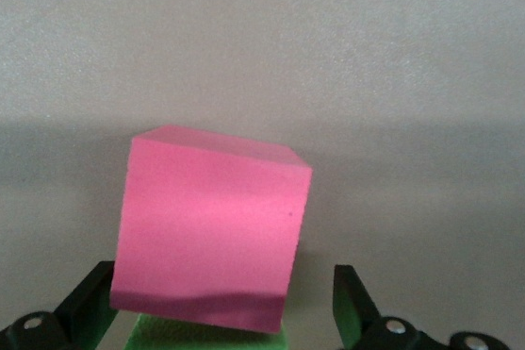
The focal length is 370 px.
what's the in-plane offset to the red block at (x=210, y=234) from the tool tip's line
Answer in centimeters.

Left by 0 cm / up by 4 cm

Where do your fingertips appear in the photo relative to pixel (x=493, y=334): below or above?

Above

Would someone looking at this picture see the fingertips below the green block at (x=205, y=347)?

No

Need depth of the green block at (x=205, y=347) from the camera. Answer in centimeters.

About 13 cm

